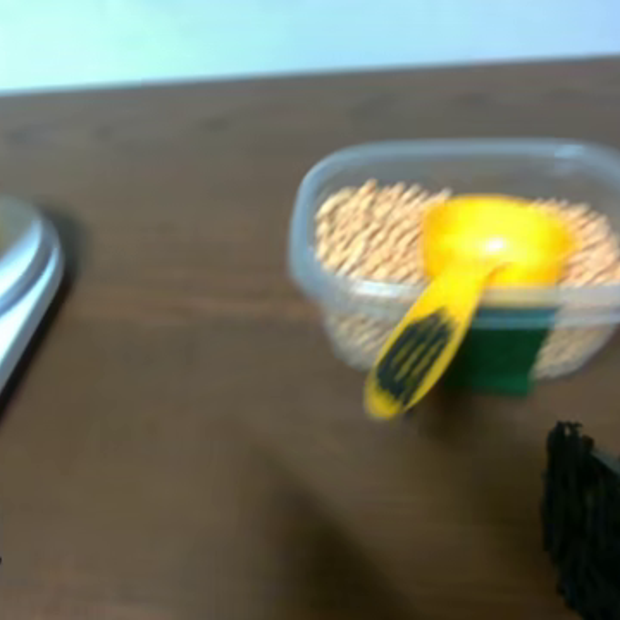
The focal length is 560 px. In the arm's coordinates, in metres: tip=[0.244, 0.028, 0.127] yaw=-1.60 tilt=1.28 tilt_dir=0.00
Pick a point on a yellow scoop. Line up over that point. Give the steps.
Yellow scoop: pixel (498, 243)
Going straight down, the gripper lands: below the image
Offset right in the image ≈ 0.107 m
Offset up in the image ≈ 0.160 m
Image right, in the arm's axes = (cos(yaw), sin(yaw)) = (cos(-1.60), sin(-1.60)) = (-0.029, -1.000)
Image up, in the arm's axes = (-sin(yaw), cos(yaw)) = (1.000, -0.029)
Move = offset right · image right + offset up · image up = 0.107 · (-0.029, -1.000) + 0.160 · (1.000, -0.029) = (0.157, -0.112) m
Target = tip + move = (0.244, 0.028) + (0.157, -0.112) = (0.401, -0.084) m
Length of the move = √(0.157² + (-0.112)²) = 0.193 m
Lined up before the move (within 0.02 m)? 0.193 ≥ 0.02, so no
